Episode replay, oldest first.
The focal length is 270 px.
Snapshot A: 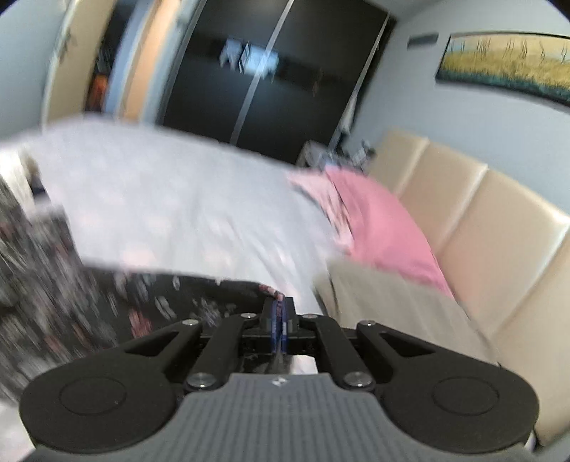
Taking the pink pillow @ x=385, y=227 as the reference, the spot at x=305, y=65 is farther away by 1.19 m.
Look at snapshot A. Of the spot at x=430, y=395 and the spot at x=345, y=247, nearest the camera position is the spot at x=430, y=395.
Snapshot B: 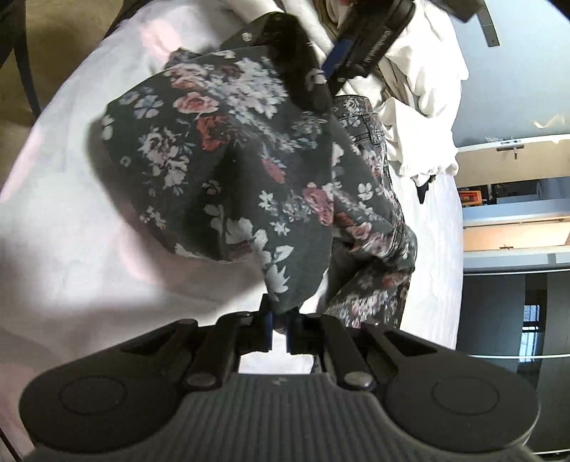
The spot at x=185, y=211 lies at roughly 0.13 m from the camera.
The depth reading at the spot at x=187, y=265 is 0.20 m.
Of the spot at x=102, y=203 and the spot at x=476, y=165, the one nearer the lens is the spot at x=102, y=203.
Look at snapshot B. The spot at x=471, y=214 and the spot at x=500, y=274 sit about 1.48 m from each other.
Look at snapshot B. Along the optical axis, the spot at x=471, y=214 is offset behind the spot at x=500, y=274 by 1.18 m.
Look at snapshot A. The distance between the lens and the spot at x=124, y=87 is 2.55 m.
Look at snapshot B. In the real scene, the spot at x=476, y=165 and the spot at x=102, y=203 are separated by 2.49 m, point to point.
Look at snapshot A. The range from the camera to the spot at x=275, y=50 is 1.91 m.
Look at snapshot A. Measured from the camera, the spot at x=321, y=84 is 2.11 m away.
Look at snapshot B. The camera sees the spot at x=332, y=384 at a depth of 0.05 m.
